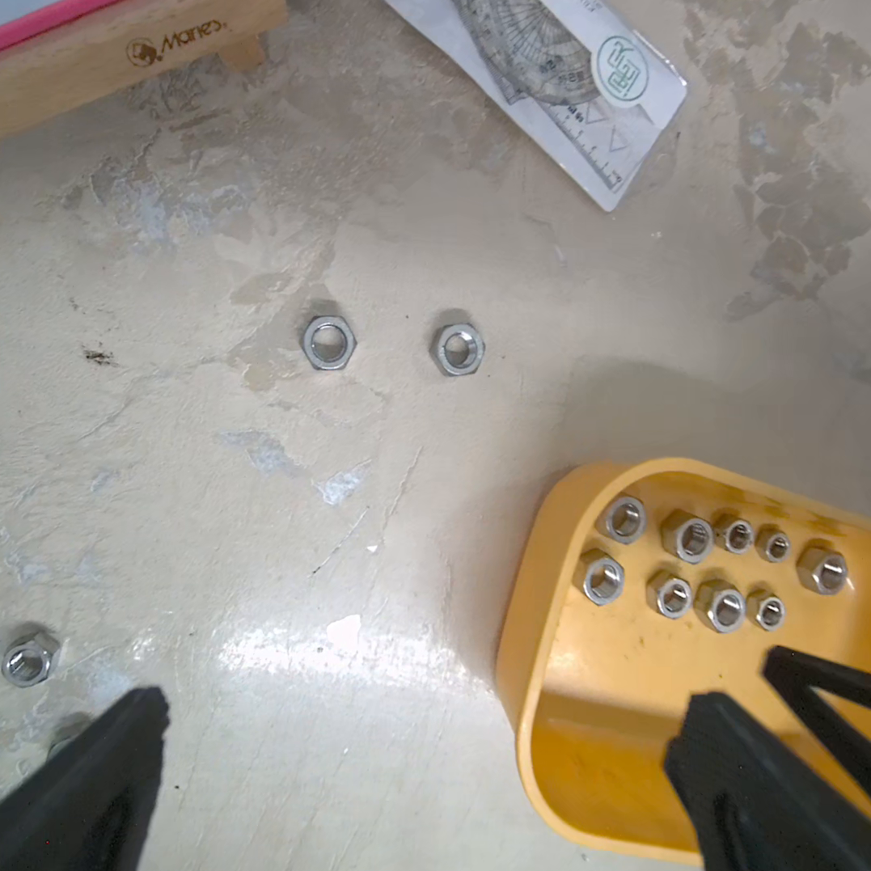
Trimming one side off the image so that the part of the wooden stand @ (x=206, y=10) is cut out, which side goes, the right or left? left
With the camera held level facing south, which way from centre lies the wooden stand @ (x=206, y=10), west or east? east
